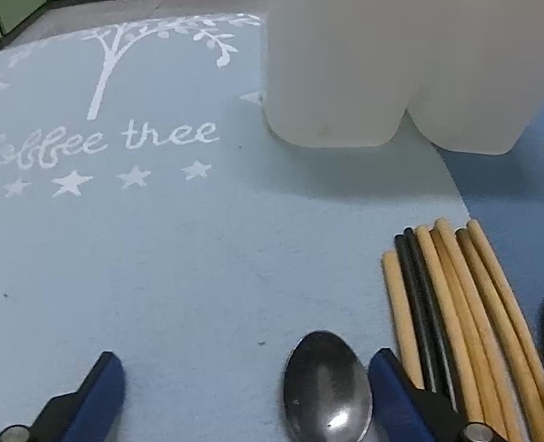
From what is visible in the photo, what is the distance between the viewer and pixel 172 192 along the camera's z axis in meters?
0.155

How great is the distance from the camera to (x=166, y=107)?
0.622 feet

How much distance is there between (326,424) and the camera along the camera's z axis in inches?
3.85

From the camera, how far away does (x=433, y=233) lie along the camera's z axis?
148 millimetres

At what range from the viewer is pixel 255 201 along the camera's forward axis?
155 mm

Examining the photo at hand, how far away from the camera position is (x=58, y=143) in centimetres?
17.2

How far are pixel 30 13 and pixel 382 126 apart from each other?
2.054 m

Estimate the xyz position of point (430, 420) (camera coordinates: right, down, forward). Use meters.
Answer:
(0.038, 0.045, 0.078)

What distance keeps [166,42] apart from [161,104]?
0.072m

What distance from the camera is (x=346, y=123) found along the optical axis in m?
0.165

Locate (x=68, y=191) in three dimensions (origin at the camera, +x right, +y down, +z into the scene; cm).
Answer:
(-8.7, -1.4, 15.3)

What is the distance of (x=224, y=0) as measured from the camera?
157.6 cm

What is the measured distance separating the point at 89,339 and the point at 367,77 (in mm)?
140

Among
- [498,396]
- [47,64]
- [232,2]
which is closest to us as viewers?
[498,396]

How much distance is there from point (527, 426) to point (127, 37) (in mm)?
305

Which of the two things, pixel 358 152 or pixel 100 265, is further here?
pixel 358 152

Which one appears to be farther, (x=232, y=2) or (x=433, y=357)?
(x=232, y=2)

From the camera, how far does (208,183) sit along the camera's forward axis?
159 millimetres

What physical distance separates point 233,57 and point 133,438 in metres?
0.206

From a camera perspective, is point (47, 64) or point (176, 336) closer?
point (176, 336)

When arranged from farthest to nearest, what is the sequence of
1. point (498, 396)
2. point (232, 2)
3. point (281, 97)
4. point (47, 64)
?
point (232, 2)
point (47, 64)
point (281, 97)
point (498, 396)

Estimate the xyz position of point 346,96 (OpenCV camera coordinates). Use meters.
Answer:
(0.031, -0.051, 0.153)

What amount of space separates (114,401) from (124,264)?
52mm
